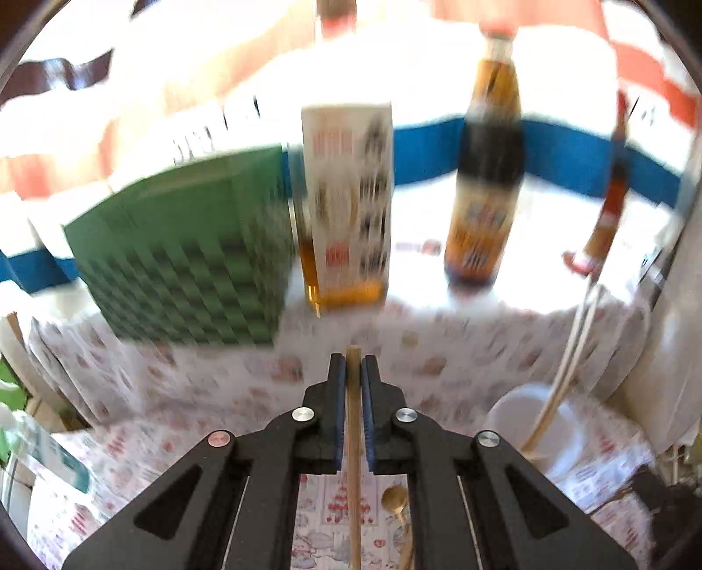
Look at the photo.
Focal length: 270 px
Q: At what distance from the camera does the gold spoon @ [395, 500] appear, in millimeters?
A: Its depth is about 196 millimeters.
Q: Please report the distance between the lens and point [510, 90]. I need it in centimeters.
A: The camera is 12.2 centimeters from point [510, 90].
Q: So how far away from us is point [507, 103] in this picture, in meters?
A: The camera is 0.127 meters from point [507, 103].
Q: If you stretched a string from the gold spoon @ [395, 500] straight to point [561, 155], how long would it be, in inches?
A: The distance is about 12.4 inches.
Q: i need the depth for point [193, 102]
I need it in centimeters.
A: Its depth is about 16.6 centimeters.
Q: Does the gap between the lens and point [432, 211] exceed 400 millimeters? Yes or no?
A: No
